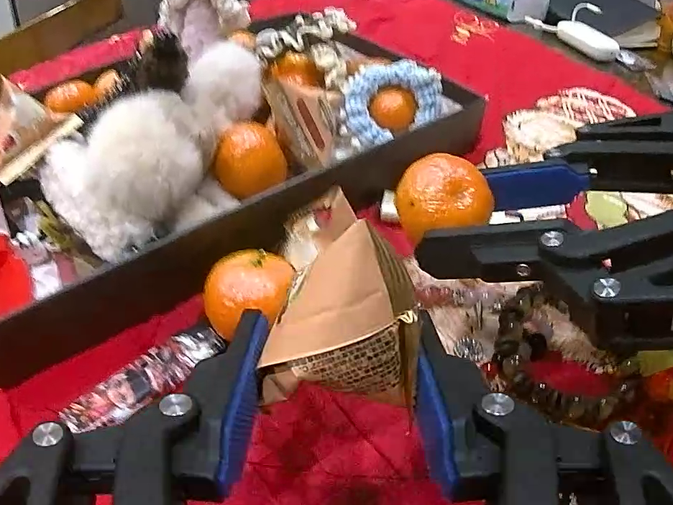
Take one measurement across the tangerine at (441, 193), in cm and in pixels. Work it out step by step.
Physical span ≈ 3.5 cm
Opposite edges: (396, 207), (486, 180)
Apparent span = √((486 - 396)² + (207 - 180)²) = 94 px
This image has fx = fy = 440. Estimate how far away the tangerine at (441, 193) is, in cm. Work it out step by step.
Distance from the camera = focal length · physical span / apparent span = 440 · 3.5 / 94 = 16.4 cm
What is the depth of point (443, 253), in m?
0.145
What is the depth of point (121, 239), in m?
0.173
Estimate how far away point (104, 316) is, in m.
0.163
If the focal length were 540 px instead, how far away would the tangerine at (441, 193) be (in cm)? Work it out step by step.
Distance from the camera = focal length · physical span / apparent span = 540 · 3.5 / 94 = 20.1 cm
